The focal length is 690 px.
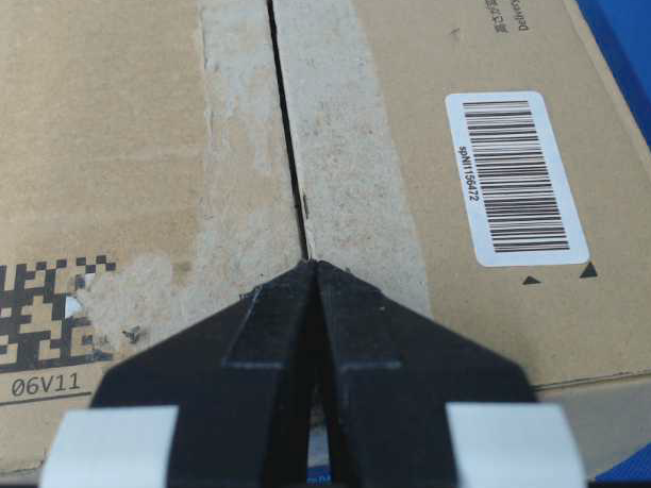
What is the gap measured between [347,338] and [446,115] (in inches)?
4.01

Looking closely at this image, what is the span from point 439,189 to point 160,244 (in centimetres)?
7.3

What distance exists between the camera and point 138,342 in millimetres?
155

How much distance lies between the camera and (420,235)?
17.3 cm

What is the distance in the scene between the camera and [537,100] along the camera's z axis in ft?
0.647

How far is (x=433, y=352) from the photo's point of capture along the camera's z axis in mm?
101

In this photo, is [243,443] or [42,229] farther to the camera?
[42,229]

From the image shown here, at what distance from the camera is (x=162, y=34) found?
0.208 meters

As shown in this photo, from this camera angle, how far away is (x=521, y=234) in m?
0.174

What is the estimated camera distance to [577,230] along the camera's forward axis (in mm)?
174

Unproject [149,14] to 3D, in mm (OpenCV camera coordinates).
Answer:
(-54, -70, 213)

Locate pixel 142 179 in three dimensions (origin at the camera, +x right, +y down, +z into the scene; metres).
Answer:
(-0.048, -0.017, 0.180)

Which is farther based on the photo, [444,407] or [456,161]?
[456,161]

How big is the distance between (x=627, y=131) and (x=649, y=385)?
0.074 m

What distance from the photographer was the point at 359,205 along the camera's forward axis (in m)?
0.177

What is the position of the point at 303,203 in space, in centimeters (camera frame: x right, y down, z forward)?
(-0.6, -1.0, 17.7)

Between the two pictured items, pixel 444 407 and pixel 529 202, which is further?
pixel 529 202

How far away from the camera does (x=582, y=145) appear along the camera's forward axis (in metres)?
0.189

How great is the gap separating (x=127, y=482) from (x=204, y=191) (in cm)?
10.9

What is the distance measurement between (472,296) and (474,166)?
1.54 inches

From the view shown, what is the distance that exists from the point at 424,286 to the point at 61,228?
0.297ft
